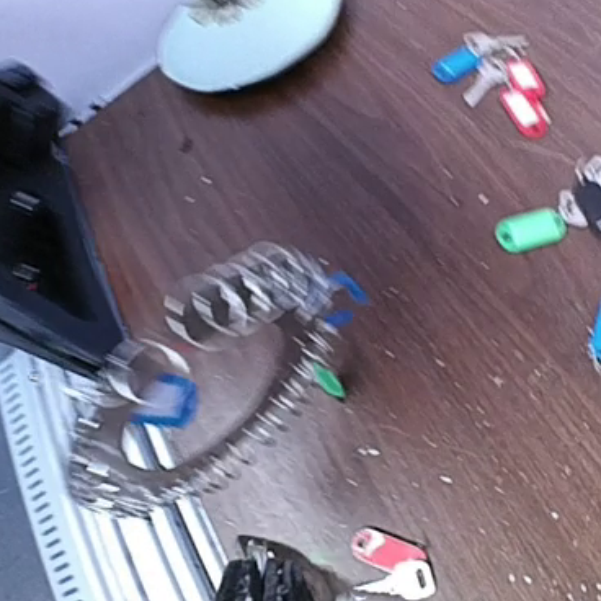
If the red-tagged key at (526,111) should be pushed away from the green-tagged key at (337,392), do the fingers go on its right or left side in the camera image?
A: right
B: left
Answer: B
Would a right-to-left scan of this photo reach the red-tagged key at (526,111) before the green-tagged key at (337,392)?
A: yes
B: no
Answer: A
